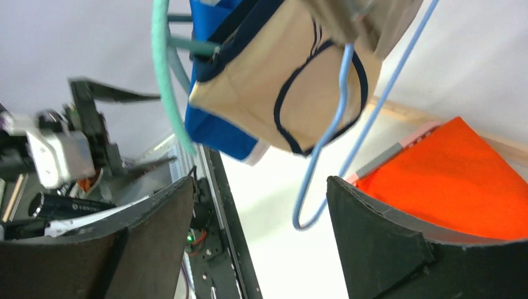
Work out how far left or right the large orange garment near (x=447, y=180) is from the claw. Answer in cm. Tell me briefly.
24.4 centimetres right, more or less.
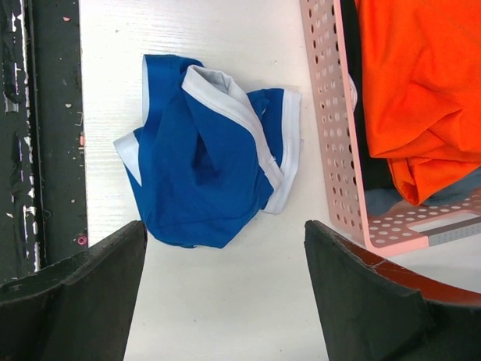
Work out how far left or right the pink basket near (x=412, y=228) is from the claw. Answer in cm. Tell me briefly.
18.6 centimetres right, more or less.
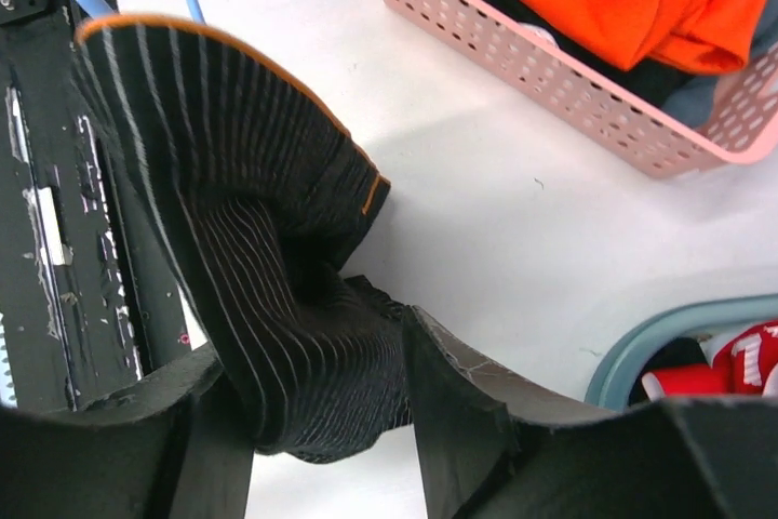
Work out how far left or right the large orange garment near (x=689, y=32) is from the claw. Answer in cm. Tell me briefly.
22.9 centimetres right, more or less.
